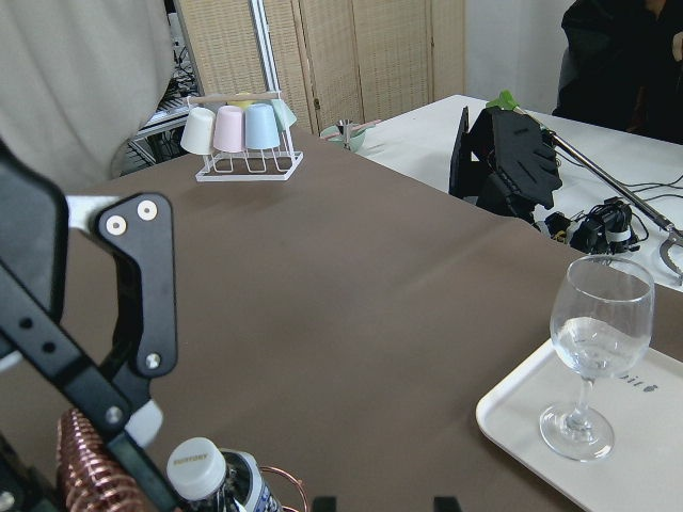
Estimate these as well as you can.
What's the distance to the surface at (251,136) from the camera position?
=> Around 105 centimetres.
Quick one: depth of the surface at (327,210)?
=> Around 96 centimetres.
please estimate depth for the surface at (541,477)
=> Around 46 centimetres.
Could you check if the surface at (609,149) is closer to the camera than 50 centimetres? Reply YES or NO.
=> NO.
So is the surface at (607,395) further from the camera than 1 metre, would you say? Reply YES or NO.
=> NO.
